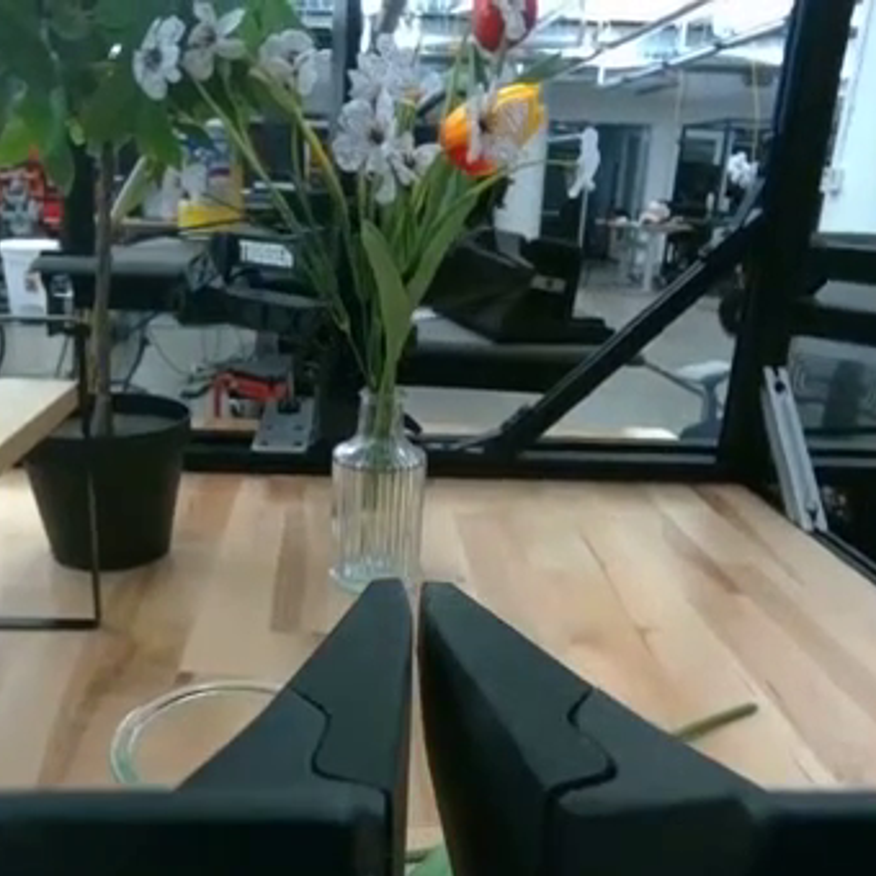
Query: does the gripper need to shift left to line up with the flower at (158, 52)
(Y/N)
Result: Y
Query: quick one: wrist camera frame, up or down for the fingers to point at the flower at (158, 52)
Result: up
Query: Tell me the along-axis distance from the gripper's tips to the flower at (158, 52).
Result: ~36.6 cm
